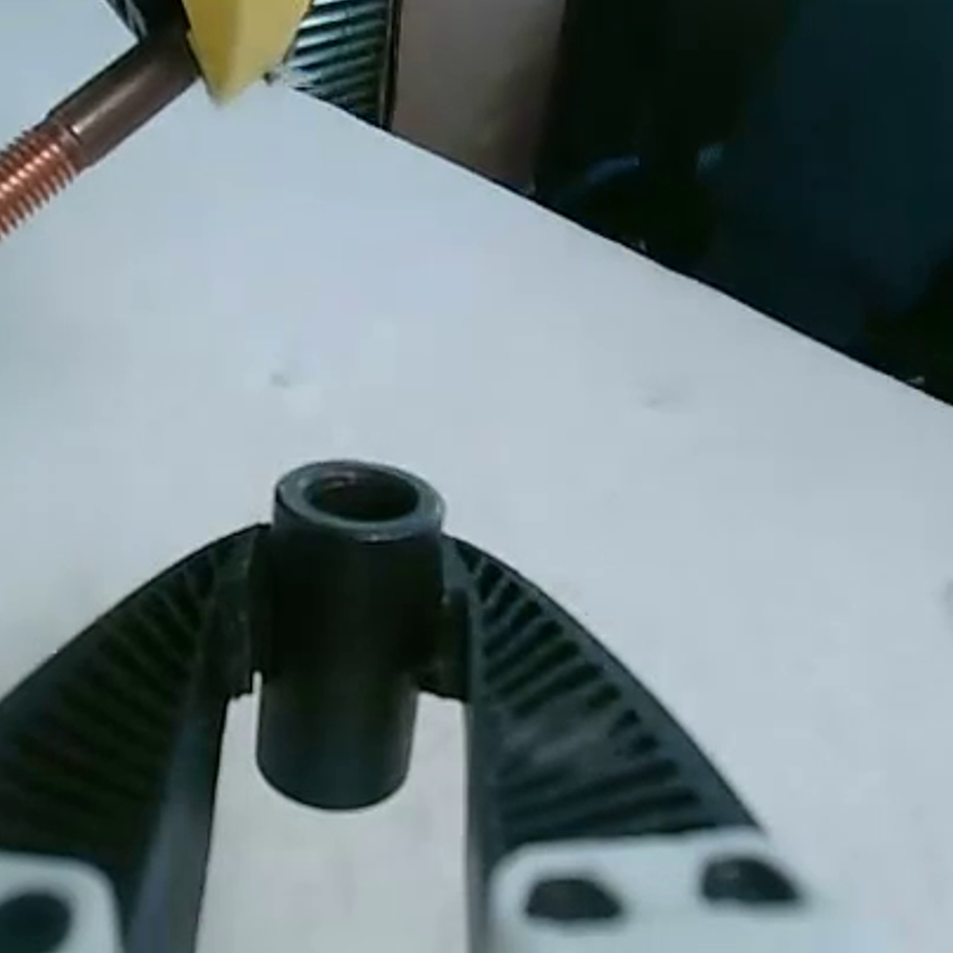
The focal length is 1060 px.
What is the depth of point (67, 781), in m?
0.087
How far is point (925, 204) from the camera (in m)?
0.627
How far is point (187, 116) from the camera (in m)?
0.480
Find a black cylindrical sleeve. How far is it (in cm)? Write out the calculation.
Location: (352, 649)
Edges: (341, 808), (353, 464)
Apparent size = sqrt((353 - 341)**2 + (808 - 464)**2) = 344 px
Physical size ~ 4.2 cm
Distance = focal length * physical size / apparent size = 1060 * 4.2 / 344 = 12.9 cm
